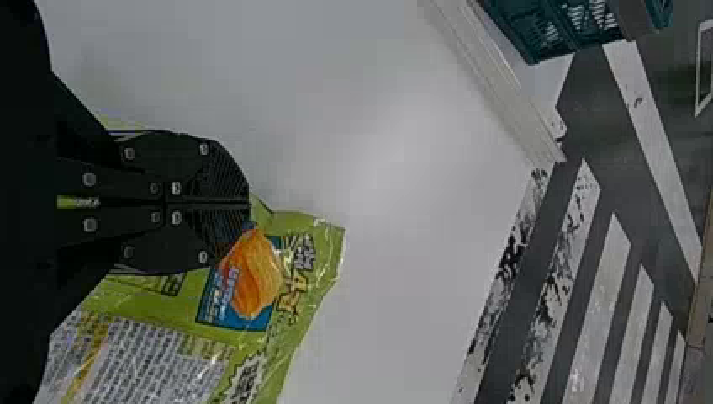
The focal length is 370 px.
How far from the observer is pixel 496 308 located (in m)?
1.891

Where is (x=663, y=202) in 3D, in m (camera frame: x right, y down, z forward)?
(3.143, 0.025, 3.778)

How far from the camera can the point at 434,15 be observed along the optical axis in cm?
40.2

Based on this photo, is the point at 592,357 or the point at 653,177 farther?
the point at 653,177

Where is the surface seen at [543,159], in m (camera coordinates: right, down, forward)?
(0.274, -0.062, 0.548)

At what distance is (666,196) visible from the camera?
12.563 feet

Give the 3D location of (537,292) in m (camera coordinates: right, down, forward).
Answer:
(1.036, 0.543, 2.152)

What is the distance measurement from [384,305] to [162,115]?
0.264 m

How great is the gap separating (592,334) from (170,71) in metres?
3.289

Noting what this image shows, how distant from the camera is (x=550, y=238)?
7.303 ft

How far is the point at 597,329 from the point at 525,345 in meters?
1.107

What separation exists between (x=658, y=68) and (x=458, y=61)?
4.201 metres

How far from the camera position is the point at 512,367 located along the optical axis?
6.599 feet

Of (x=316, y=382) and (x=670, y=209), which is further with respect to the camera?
(x=670, y=209)

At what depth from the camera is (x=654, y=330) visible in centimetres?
376.6

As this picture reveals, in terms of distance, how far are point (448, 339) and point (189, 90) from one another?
0.385 metres

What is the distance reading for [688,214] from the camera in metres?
4.491

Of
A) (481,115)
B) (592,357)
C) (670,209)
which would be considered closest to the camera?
(481,115)

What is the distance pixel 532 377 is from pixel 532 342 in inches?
8.61

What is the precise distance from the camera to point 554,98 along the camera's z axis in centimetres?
58.6

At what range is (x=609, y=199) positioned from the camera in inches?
110.55

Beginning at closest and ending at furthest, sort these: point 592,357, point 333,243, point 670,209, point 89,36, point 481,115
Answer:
point 89,36, point 333,243, point 481,115, point 592,357, point 670,209

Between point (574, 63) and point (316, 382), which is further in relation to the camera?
point (574, 63)
